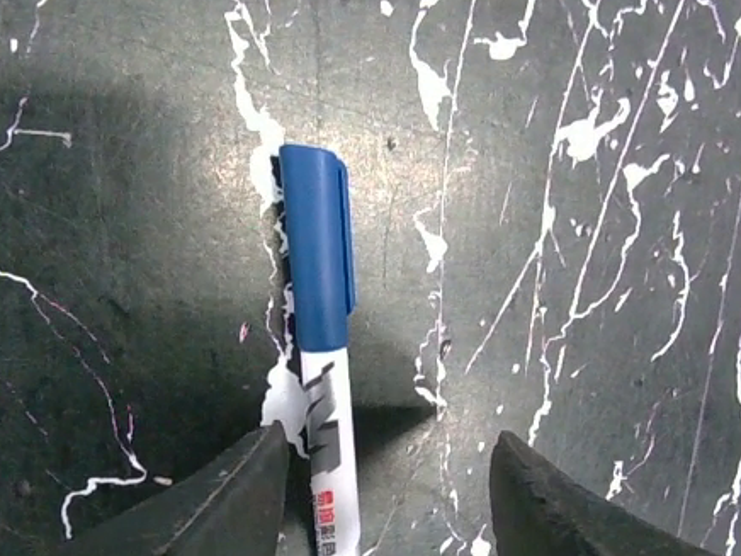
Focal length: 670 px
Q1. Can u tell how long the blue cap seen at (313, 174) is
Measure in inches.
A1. Estimated 1.6in.

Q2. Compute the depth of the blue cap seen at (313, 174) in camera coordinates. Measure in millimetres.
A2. The blue cap seen at (313, 174) sits about 130mm away.

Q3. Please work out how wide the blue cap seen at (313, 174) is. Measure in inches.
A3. Just about 0.5in.

